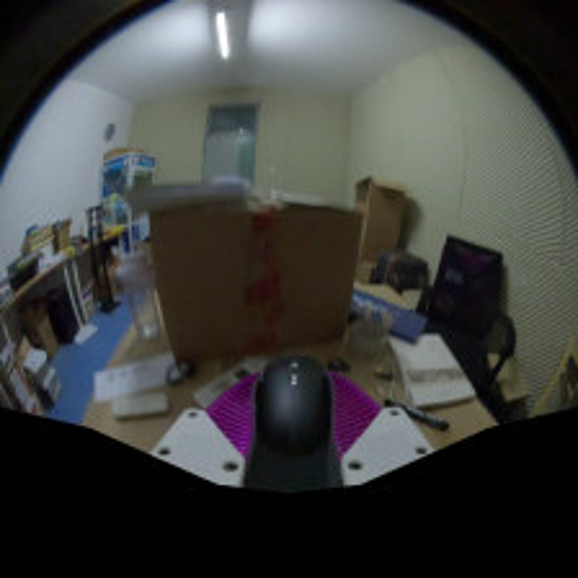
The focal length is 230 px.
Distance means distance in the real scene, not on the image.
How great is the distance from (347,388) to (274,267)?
30.6 cm

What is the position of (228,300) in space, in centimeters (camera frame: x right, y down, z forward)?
(-11.2, 2.2, 40.5)

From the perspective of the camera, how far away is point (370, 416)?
0.310 ft

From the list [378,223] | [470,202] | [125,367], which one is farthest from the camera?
[378,223]

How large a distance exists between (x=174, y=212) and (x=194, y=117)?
149.37 inches

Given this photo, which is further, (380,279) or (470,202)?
(380,279)

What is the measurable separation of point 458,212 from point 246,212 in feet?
5.60

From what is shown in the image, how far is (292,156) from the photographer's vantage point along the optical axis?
3166 mm

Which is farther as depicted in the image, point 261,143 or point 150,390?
point 261,143

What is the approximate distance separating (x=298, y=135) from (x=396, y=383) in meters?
3.75

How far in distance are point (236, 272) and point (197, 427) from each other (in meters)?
0.32

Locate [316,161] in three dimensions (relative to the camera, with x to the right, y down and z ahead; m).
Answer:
(0.434, -2.068, 3.248)

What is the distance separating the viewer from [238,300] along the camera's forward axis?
0.41 meters

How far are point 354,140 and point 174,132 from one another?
9.760 feet

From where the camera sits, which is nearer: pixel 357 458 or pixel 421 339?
pixel 357 458

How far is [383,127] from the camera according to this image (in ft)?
6.87

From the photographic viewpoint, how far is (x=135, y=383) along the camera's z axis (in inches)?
13.63

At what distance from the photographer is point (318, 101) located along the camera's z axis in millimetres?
2803

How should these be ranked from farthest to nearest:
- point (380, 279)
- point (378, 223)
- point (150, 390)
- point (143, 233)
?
point (143, 233), point (378, 223), point (380, 279), point (150, 390)

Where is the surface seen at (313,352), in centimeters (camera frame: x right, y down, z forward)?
(5.5, 14.7, 50.4)

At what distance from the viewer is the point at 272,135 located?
9.777 feet

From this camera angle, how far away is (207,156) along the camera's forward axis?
2.95 m

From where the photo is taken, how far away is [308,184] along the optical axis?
3.39 meters
